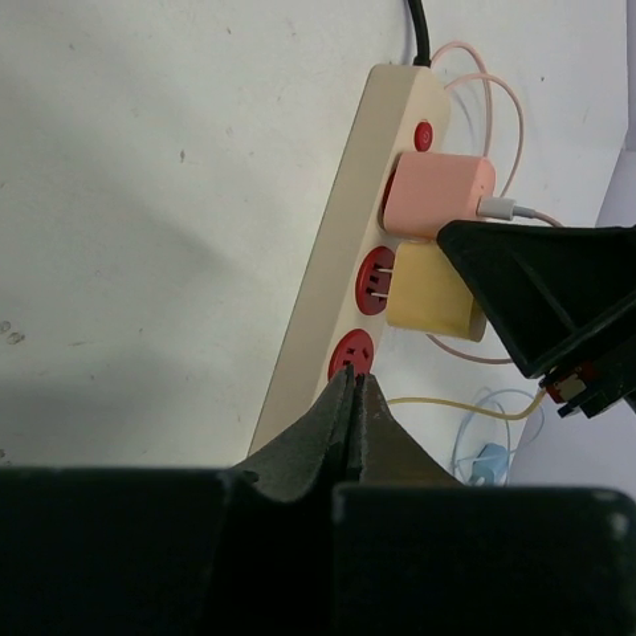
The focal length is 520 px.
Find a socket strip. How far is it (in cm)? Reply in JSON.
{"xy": [402, 96], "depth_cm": 25.7}
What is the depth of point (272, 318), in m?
0.256
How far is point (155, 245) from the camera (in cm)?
19.4
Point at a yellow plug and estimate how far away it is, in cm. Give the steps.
Pixel: (431, 301)
Edges: (390, 280), (470, 294)
Apparent span = √((470 - 390)² + (294 - 280)²) = 81 px
Real span ≈ 3.7 cm
Depth = focal length × real span / apparent span = 520 × 3.7 / 81 = 23.8 cm
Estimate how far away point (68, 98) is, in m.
0.157
